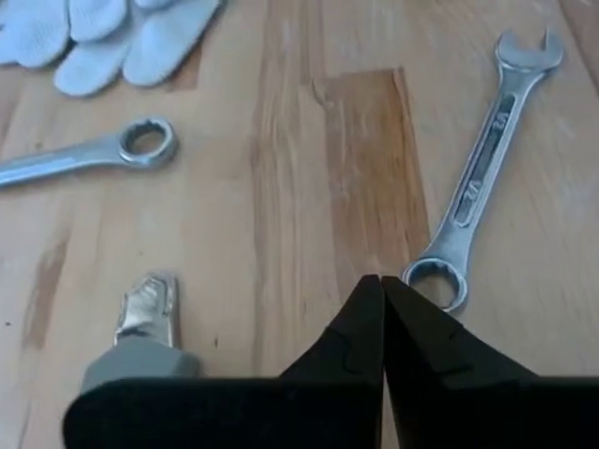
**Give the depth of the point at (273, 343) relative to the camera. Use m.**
about 0.129 m

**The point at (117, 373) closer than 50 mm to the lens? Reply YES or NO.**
NO

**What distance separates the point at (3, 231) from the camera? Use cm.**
about 17.3 cm

